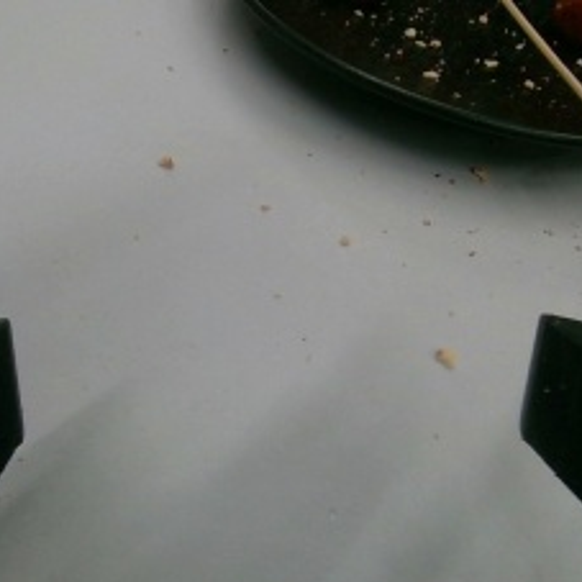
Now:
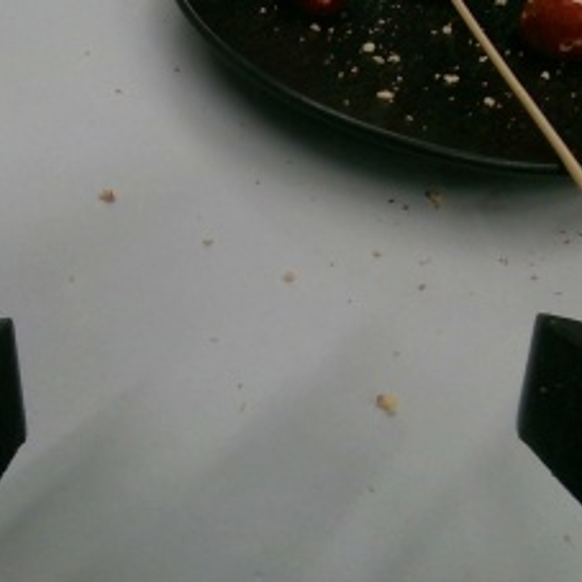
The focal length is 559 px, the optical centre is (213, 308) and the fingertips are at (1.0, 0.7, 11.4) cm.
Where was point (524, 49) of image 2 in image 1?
[558, 39]
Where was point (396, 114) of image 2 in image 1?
[443, 91]
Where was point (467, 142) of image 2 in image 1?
[514, 115]
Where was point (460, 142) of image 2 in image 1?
[507, 115]
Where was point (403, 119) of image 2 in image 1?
[450, 95]
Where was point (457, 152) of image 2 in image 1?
[506, 124]
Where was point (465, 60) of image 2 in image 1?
[503, 47]
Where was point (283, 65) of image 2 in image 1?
[333, 43]
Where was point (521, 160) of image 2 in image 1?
[569, 132]
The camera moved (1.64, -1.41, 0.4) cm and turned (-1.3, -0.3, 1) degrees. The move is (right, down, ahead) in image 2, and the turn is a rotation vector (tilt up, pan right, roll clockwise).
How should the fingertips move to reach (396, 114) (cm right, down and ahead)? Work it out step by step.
Match in image 1: (443, 91)
Lens distortion: small
Corrected for the turn = (443, 91) rotated by (1.3, 0.3, -1) degrees = (445, 72)
Parallax in x = 445 - 396 = 49 px
Pixels from centre = 445 - 213 = 232 px
Depth = (focal length * move right - pixels from centre * move ahead) / parallax = (559 * 1.64 - 232 * 0.4) / 49 = (916.76 - 92.8) / 49 = 823.96 / 49 = 16.8 cm
Right of the camera = (x - centre x) * depth / focal length = (396 - 213) * 16.8 / 559 = 5.5 cm
Down from the camera = (y - centre y) * depth / focal length = (114 - 308) * 16.8 / 559 = -5.8 cm
Offset = (right, down, depth) - fingertips = (5.5, -5.8, 16.8) - (1.0, 0.7, 11.4) = (4.5, -6.5, 5.4) cm
Between the fingers? no
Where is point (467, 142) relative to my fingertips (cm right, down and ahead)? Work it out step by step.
Match in image 1: (514, 115)
Lens distortion: small
Corrected for the turn = (514, 115) rotated by (1.3, 0.3, -1) degrees = (517, 95)
Parallax in x = 517 - 467 = 50 px
Pixels from centre = 517 - 213 = 304 px
Depth = (focal length * move right - pixels from centre * move ahead) / parallax = (559 * 1.64 - 304 * 0.4) / 50 = (916.76 - 121.6) / 50 = 795.16 / 50 = 15.9 cm
Right of the camera = (x - centre x) * depth / focal length = (467 - 213) * 15.9 / 559 = 7.2 cm
Down from the camera = (y - centre y) * depth / focal length = (142 - 308) * 15.9 / 559 = -4.7 cm
Offset = (right, down, depth) - fingertips = (7.2, -4.7, 15.9) - (1.0, 0.7, 11.4) = (6.2, -5.4, 4.5) cm
Between the fingers? no
